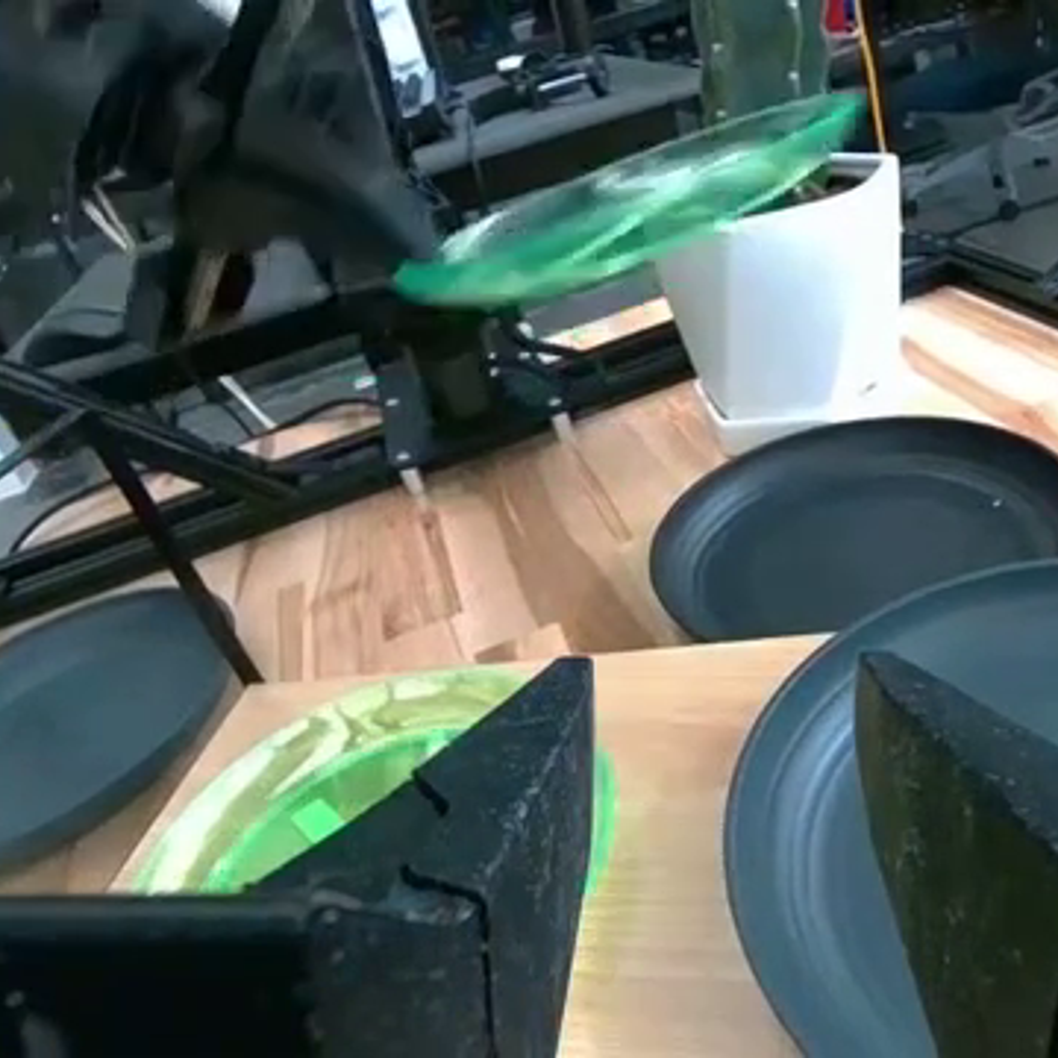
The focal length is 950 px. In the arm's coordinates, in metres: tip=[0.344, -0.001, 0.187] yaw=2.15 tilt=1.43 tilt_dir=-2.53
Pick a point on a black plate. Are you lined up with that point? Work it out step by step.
Black plate: pixel (871, 509)
Spot straight below the gripper: below the image
Error right in the image ≈ 0.064 m
Error up in the image ≈ 0.341 m
Image right, in the arm's axes = (cos(yaw), sin(yaw)) = (cos(2.15), sin(2.15)) = (-0.547, 0.837)
Image up, in the arm's axes = (-sin(yaw), cos(yaw)) = (-0.837, -0.547)
Move = error right × image right + error up × image up = 0.064 × (-0.547, 0.837) + 0.341 × (-0.837, -0.547) = (-0.320, -0.133) m
New position = tip + move = (0.344, -0.001) + (-0.320, -0.133) = (0.024, -0.134) m
Distance to move = √((-0.320)² + (-0.133)²) = 0.347 m
Lined up (within 0.02 m)? 0.347 ≥ 0.02, so no
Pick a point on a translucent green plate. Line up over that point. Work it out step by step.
Translucent green plate: pixel (342, 753)
Spot straight below the gripper: below the image
Error right in the image ≈ -0.160 m
Error up in the image ≈ 0.177 m
Image right, in the arm's axes = (cos(yaw), sin(yaw)) = (cos(2.15), sin(2.15)) = (-0.547, 0.837)
Image up, in the arm's axes = (-sin(yaw), cos(yaw)) = (-0.837, -0.547)
Move = error right × image right + error up × image up = -0.160 × (-0.547, 0.837) + 0.177 × (-0.837, -0.547) = (-0.061, -0.231) m
New position = tip + move = (0.344, -0.001) + (-0.061, -0.231) = (0.283, -0.232) m
Distance to move = √((-0.061)² + (-0.231)²) = 0.239 m
Lined up before moving (within 0.02 m)? 0.239 ≥ 0.02, so no
